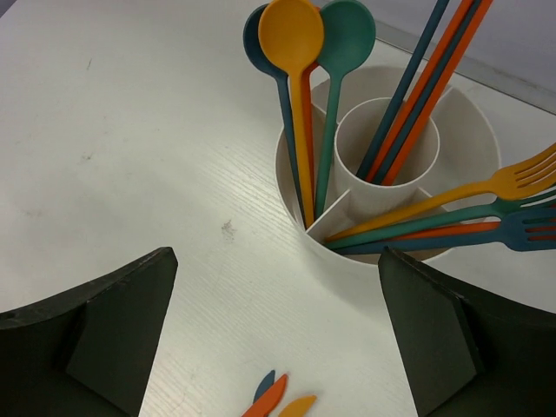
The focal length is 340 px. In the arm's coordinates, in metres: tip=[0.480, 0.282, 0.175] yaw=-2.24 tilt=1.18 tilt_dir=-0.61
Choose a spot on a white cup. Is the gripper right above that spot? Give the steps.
White cup: at (371, 200)
Where the gripper would land: (305, 289)
Offset right in the picture ≈ 0.052 m
Offset up in the picture ≈ 0.047 m
Picture right, in the arm's axes = (cos(yaw), sin(yaw)) = (cos(-2.24), sin(-2.24)) = (-0.620, -0.784)
Picture up, in the arm's axes = (-sin(yaw), cos(yaw)) = (0.784, -0.620)
Move = offset right × picture right + offset up × picture up = 0.052 × (-0.620, -0.784) + 0.047 × (0.784, -0.620) = (0.005, -0.070) m
Target = tip + move = (0.480, 0.282) + (0.005, -0.070) = (0.485, 0.212) m
Distance to move = √(0.005² + (-0.070)²) = 0.070 m
Lined up (within 0.02 m)? 0.070 ≥ 0.02, so no
